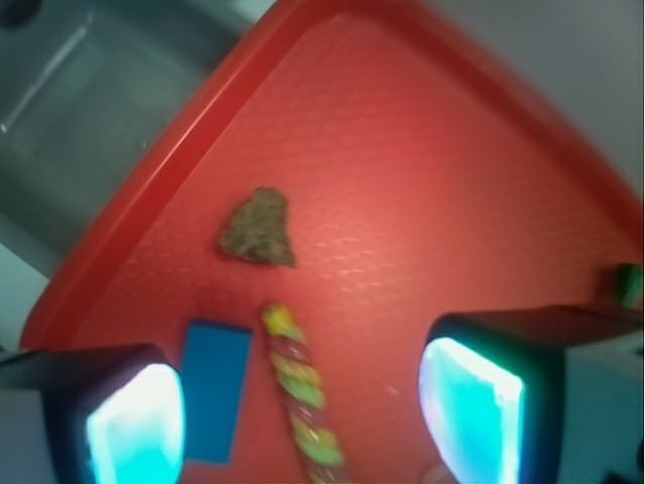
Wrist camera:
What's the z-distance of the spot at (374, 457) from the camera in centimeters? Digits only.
16.3

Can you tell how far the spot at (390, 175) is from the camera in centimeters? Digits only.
17.9

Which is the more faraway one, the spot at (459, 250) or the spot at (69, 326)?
spot at (459, 250)

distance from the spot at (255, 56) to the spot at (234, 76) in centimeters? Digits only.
1.7

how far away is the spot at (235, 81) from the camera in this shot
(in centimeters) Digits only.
16.3

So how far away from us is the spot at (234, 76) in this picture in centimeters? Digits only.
16.1

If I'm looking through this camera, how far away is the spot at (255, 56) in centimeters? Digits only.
16.6

